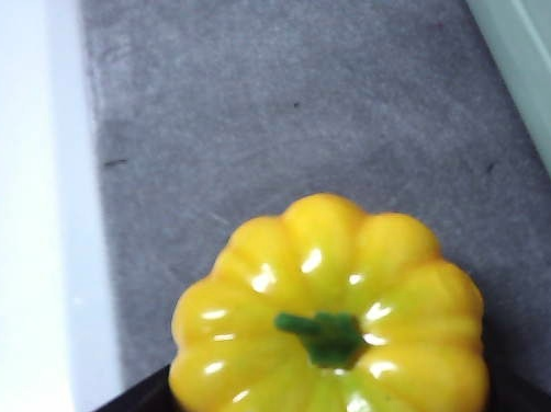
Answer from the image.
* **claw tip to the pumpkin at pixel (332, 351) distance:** 23 mm.
